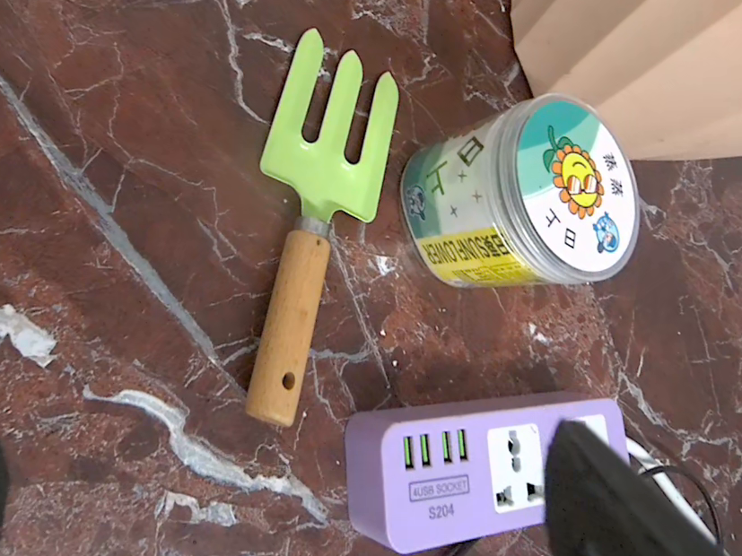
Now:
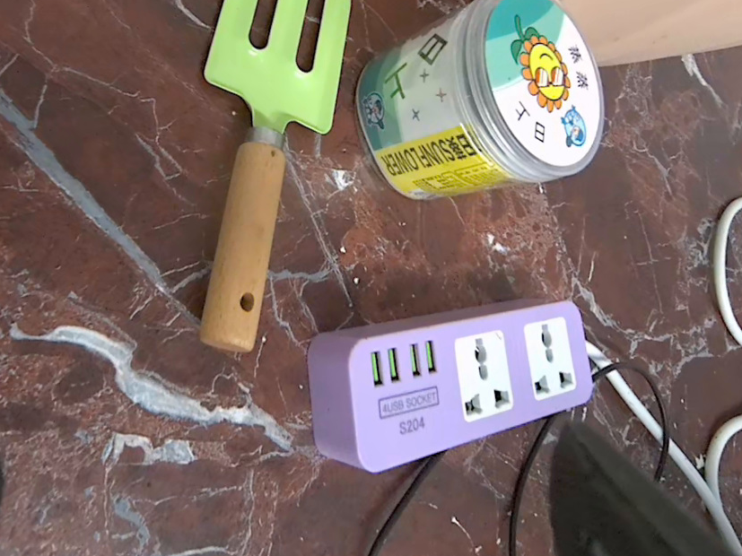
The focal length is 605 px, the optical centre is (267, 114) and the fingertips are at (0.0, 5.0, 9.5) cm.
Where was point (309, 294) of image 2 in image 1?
[349, 374]
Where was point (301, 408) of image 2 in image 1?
[337, 483]
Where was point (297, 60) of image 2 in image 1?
[345, 152]
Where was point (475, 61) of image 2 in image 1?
[508, 168]
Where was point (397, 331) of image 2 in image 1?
[430, 417]
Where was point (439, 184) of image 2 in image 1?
[477, 276]
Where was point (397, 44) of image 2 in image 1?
[441, 138]
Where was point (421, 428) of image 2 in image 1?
[451, 515]
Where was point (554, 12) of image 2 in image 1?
[590, 121]
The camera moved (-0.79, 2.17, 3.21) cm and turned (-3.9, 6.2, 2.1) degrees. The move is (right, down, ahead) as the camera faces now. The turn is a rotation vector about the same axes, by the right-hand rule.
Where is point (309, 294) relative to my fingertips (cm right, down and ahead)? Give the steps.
Same point in image 1: (349, 374)
Lens distortion: small, but non-square pixels can throw off triangulation
Depth ≈ 28.2 cm
Right of the camera ≈ 2.0 cm
Down from the camera ≈ 7.9 cm
Offset = (right, down, depth) − fingertips = (2.0, 7.9, 28.2) − (0.0, 5.0, 9.5) = (2.0, 2.9, 18.7) cm
If I closed now, would that point be between the fingertips? no
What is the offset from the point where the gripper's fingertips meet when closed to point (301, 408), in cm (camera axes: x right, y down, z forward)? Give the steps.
Same point in image 1: (337, 483)
Lens distortion: small
Without the rotation = (337, 483) rotated by (3.9, -6.2, -2.1) degrees = (282, 425)
Parallax in x = 282 − 301 = -19 px
Pixels from centre = 282 − 267 = 15 px
Depth = (focal length × move right − pixels from centre × move ahead) ÷ parallax = (605 × (-0.79) − 15 × 3.21) ÷ (-19) = (-477.95 − 48.15) ÷ (-19) = -526.1 ÷ (-19) = 27.7 cm
Right of the camera ≈ 1.6 cm
Down from the camera ≈ 12.6 cm
Offset = (right, down, depth) − fingertips = (1.6, 12.6, 27.7) − (0.0, 5.0, 9.5) = (1.6, 7.6, 18.2) cm
If I closed now, would that point be between the fingertips? no
